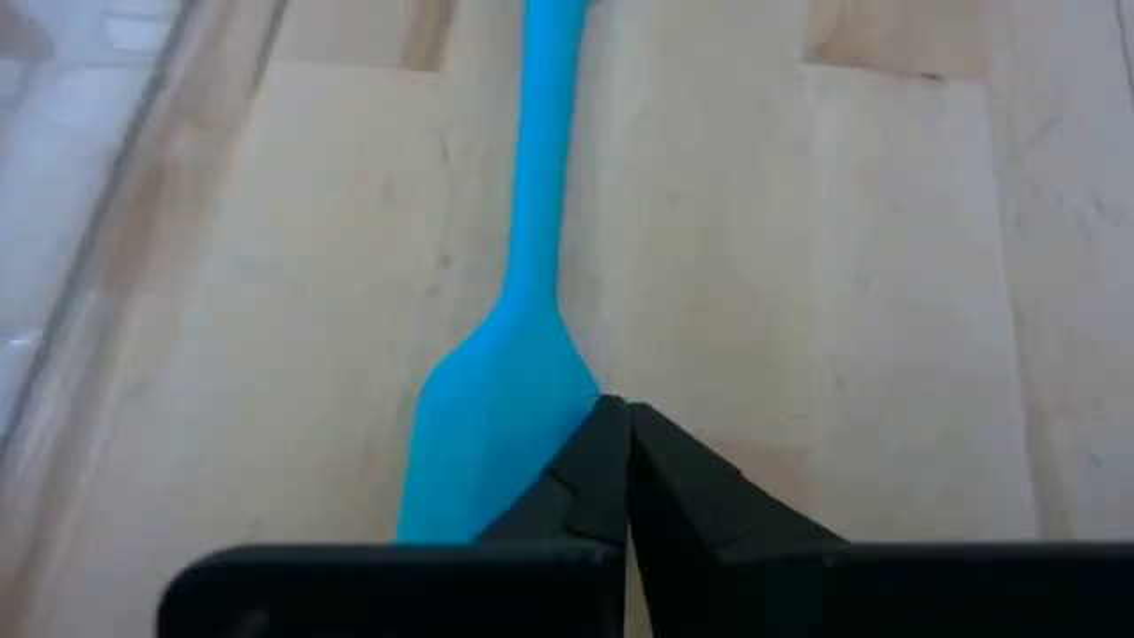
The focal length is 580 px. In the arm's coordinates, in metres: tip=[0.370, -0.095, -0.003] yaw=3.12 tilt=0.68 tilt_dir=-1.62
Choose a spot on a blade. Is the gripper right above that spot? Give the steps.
Blade: pixel (488, 426)
Where the gripper would land: (624, 424)
Offset right in the picture ~ -0.025 m
Offset up in the picture ~ -0.002 m
Picture right, in the arm's axes = (cos(yaw), sin(yaw)) = (cos(3.12), sin(3.12)) = (-1.000, 0.022)
Picture up, in the arm's axes = (-sin(yaw), cos(yaw)) = (-0.022, -1.000)
Move = offset right * picture right + offset up * picture up = -0.025 * (-1.000, 0.022) + (-0.002) * (-0.022, -1.000) = (0.025, 0.001) m
Target = tip + move = (0.370, -0.095) + (0.025, 0.001) = (0.395, -0.094) m
Length of the move = sqrt(0.025**2 + 0.001**2) = 0.025 m
Lined up (within 0.02 m)? 0.025 >= 0.02, so no
